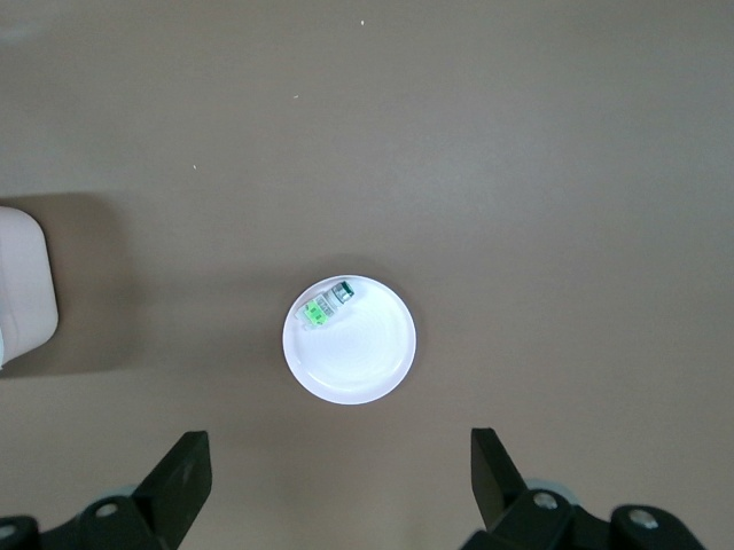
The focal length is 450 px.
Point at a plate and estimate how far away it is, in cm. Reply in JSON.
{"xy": [352, 360], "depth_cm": 63.4}
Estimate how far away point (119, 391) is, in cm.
64.9
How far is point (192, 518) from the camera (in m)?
0.13
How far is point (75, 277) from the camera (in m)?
0.63
